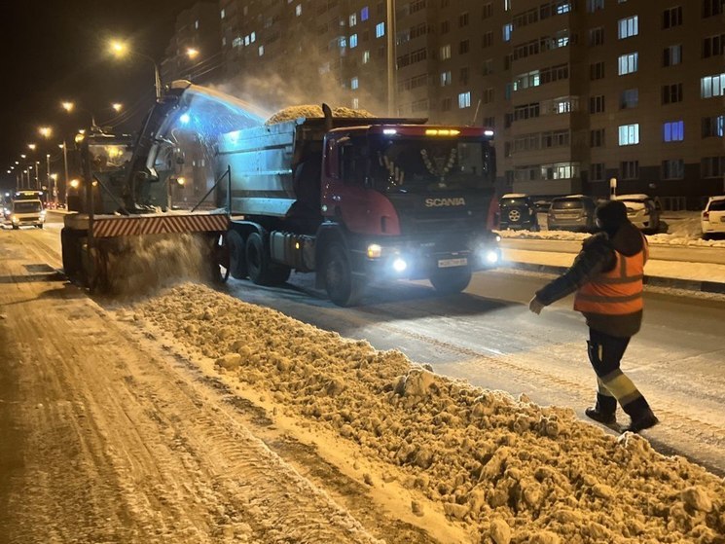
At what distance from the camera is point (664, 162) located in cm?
4702

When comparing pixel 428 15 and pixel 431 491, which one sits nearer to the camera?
pixel 431 491

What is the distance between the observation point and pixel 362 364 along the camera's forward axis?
22.5 feet

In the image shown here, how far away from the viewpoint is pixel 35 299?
42.2 feet

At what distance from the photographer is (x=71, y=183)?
619 inches

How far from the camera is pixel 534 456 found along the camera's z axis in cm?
444

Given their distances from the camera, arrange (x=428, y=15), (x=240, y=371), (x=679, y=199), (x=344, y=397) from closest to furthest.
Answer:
(x=344, y=397) → (x=240, y=371) → (x=679, y=199) → (x=428, y=15)

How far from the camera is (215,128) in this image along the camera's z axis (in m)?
16.7

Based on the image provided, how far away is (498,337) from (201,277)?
7.17 meters

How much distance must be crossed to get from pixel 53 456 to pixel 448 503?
2861 millimetres

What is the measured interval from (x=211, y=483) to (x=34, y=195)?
48553 mm

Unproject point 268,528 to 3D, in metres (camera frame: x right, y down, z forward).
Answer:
(-0.51, 1.40, 3.87)

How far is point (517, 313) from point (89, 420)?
6.66 m

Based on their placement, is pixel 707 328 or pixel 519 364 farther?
pixel 707 328

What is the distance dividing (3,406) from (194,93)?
9205 mm

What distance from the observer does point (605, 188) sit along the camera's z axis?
5111cm

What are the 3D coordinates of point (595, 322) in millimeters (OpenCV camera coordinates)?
(1786, 389, 5464)

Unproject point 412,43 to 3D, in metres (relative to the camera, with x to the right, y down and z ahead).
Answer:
(4.86, -22.39, 69.68)

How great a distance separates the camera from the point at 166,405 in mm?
6130

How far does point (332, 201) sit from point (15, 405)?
20.8ft

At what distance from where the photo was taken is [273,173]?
44.6 ft

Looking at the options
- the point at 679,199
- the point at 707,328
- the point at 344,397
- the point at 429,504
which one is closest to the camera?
the point at 429,504

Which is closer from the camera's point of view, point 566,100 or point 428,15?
point 566,100
